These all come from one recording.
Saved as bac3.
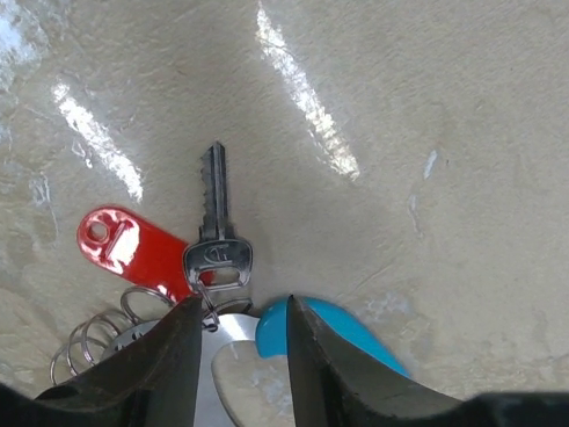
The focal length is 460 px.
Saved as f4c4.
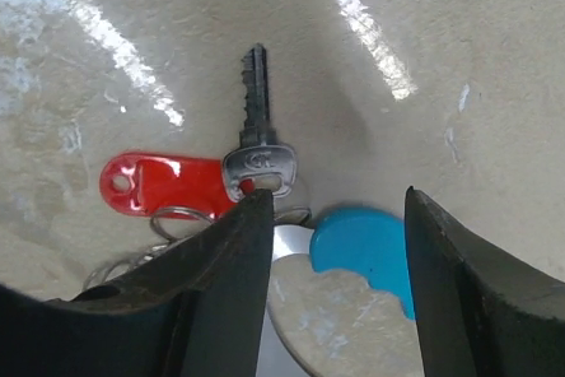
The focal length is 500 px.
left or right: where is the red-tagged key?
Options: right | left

left

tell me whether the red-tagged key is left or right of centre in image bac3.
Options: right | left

left

